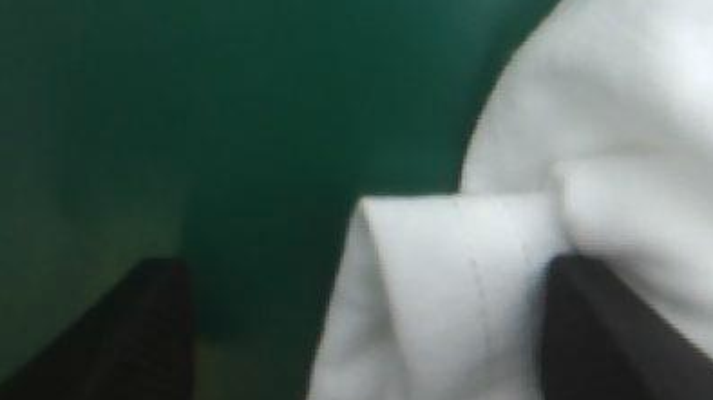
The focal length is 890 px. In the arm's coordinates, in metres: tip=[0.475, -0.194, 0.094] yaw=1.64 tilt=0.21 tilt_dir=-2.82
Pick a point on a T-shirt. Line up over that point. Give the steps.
T-shirt: at (431, 314)
Spot straight below the gripper: (379, 320)
Offset right in the image ≈ 0.007 m
Offset up in the image ≈ 0.003 m
Image right, in the arm's axes = (cos(yaw), sin(yaw)) = (cos(1.64), sin(1.64)) = (-0.069, 0.998)
Image up, in the arm's axes = (-sin(yaw), cos(yaw)) = (-0.998, -0.069)
Move = offset right × image right + offset up × image up = 0.007 × (-0.069, 0.998) + 0.003 × (-0.998, -0.069) = (-0.003, 0.007) m
Target = tip + move = (0.475, -0.194) + (-0.003, 0.007) = (0.472, -0.187) m
Length of the move = √((-0.003)² + 0.007²) = 0.008 m
Already lined up (within 0.02 m)? 0.008 < 0.02, so yes
